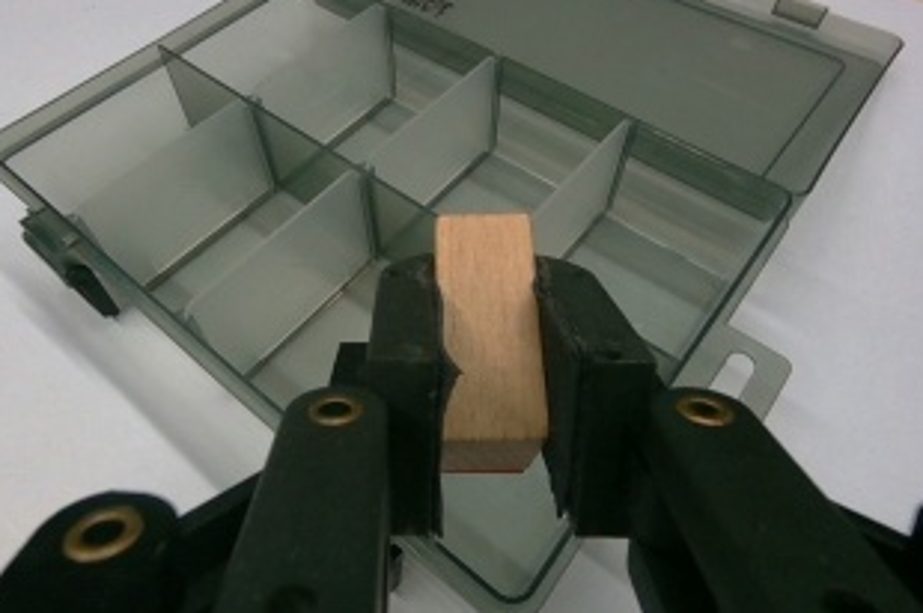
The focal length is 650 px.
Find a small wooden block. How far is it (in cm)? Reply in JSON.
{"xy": [486, 340], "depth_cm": 8.7}
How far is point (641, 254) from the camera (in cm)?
20.9
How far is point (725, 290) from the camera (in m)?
0.156
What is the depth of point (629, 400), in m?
0.072
